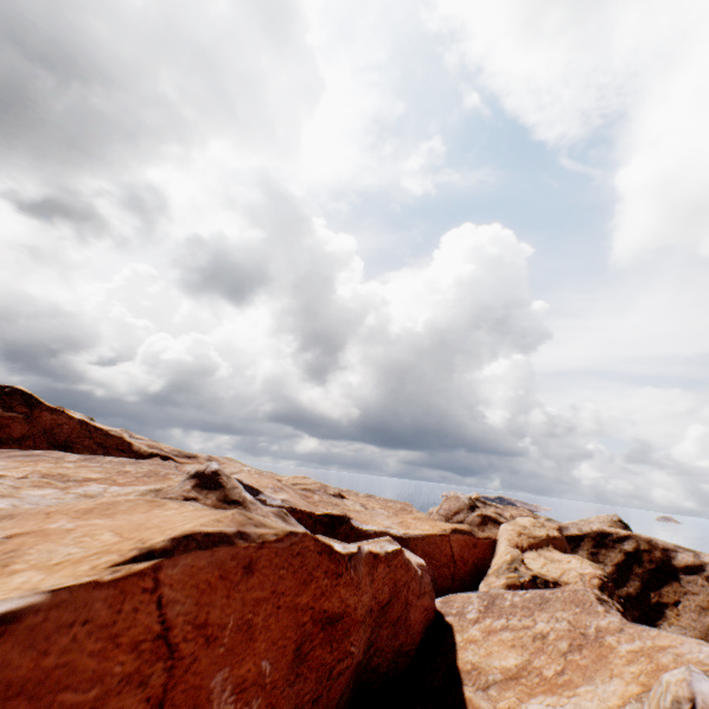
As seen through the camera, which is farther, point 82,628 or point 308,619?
point 308,619

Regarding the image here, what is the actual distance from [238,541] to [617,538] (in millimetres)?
46192

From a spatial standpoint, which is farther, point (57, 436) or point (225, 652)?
point (57, 436)

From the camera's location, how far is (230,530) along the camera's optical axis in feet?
34.2

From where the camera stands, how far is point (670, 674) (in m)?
12.6

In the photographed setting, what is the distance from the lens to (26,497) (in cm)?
1578

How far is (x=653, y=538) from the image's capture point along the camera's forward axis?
39.1 m

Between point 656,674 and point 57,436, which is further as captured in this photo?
point 57,436

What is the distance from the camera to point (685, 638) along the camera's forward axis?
1580cm

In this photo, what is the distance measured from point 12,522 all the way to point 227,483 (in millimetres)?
16587

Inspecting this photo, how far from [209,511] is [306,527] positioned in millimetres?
23409

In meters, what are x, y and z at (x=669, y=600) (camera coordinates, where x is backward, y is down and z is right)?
(-35.48, 23.51, 29.98)

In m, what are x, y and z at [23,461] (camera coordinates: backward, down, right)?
(-30.07, 8.38, -25.52)

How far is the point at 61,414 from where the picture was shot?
45.3 metres

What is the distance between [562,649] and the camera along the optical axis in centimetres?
1754

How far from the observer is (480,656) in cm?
1890

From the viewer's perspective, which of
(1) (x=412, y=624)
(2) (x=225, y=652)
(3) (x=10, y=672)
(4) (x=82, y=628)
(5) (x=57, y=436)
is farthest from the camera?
(5) (x=57, y=436)

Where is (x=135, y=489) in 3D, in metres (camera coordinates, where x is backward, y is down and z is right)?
(-26.43, 9.29, -14.90)

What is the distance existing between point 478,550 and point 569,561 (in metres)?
7.62

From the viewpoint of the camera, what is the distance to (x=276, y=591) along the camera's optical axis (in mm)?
10819

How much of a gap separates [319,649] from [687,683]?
11865 millimetres

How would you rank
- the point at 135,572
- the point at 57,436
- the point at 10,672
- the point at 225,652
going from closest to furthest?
the point at 10,672, the point at 135,572, the point at 225,652, the point at 57,436

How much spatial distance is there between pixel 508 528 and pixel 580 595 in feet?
60.4
